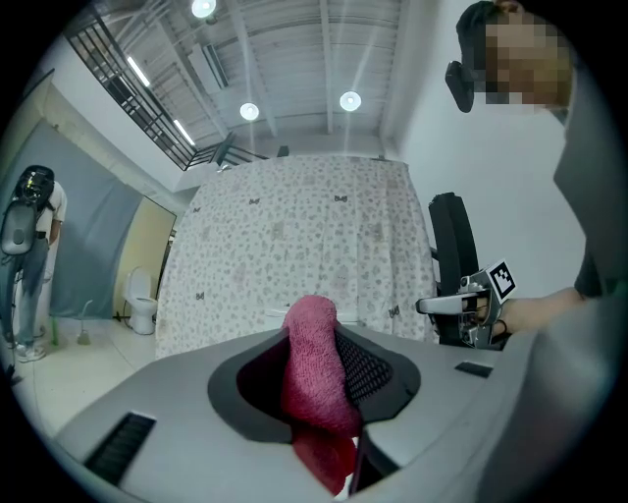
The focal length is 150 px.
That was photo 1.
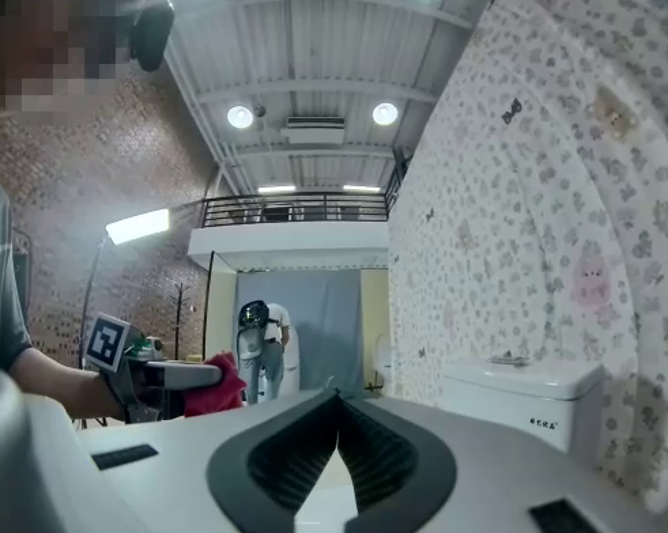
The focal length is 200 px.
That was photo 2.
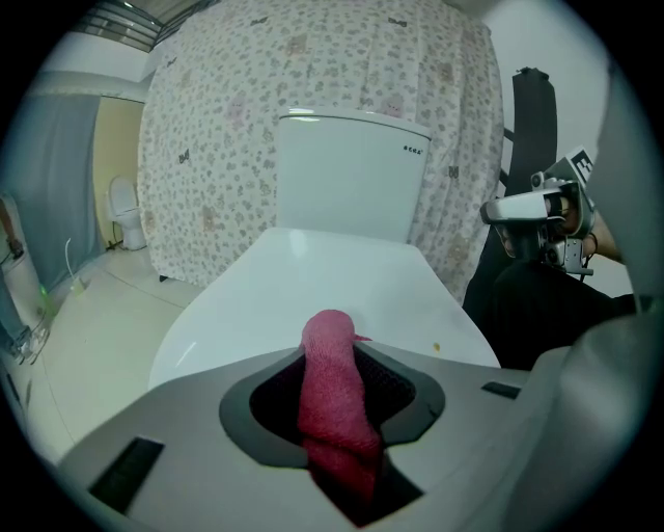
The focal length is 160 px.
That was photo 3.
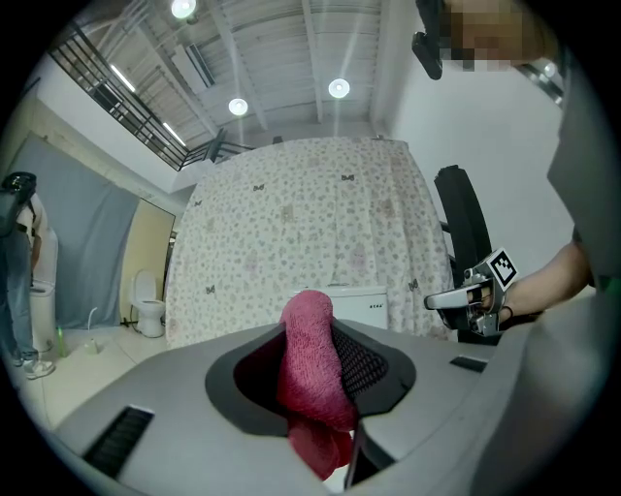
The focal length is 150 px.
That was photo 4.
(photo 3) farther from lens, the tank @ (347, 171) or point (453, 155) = point (453, 155)
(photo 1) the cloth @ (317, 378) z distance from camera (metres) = 0.07
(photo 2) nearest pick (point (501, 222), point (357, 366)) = point (501, 222)
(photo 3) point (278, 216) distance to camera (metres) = 0.36
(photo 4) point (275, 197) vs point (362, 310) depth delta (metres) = 0.44
